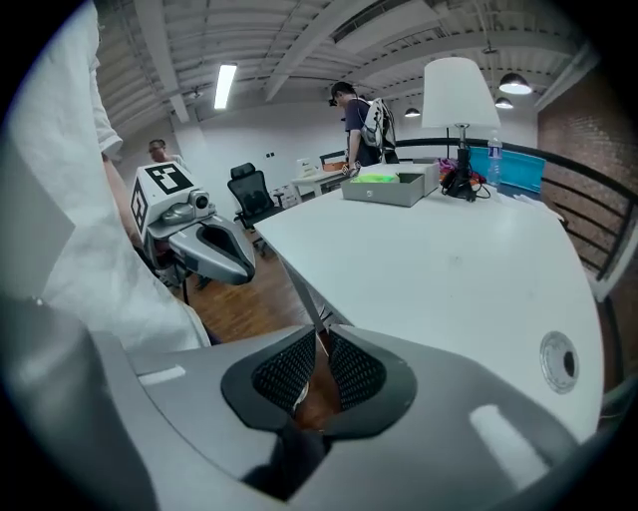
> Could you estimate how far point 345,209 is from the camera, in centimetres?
Approx. 43.0 centimetres
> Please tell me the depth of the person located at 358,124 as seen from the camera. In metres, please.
Approx. 0.904 metres
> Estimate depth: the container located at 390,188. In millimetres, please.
Approx. 354 millimetres
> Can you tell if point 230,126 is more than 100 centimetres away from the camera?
Yes
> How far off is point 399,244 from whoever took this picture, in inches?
Approx. 9.5 inches
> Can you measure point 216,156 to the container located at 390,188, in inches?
Approx. 150.6 inches
